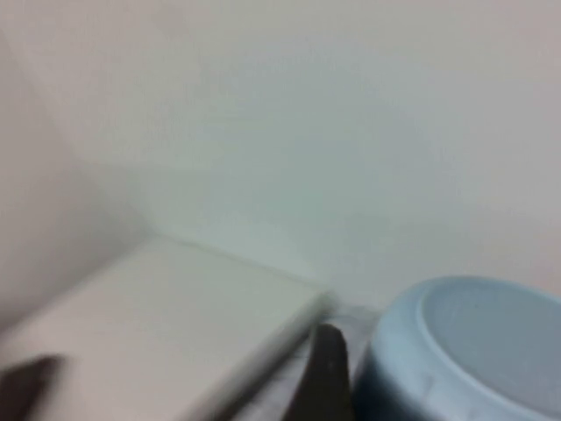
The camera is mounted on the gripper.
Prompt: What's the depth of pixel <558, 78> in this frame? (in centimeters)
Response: 29.0 cm.

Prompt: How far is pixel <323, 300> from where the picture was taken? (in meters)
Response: 0.673 m.

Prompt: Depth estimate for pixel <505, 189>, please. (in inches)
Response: 14.3 in.

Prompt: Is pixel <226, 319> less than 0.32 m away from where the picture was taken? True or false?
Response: False.

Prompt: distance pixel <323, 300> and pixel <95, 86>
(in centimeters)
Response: 42.9 cm.

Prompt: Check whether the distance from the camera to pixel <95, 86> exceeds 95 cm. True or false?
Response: False.

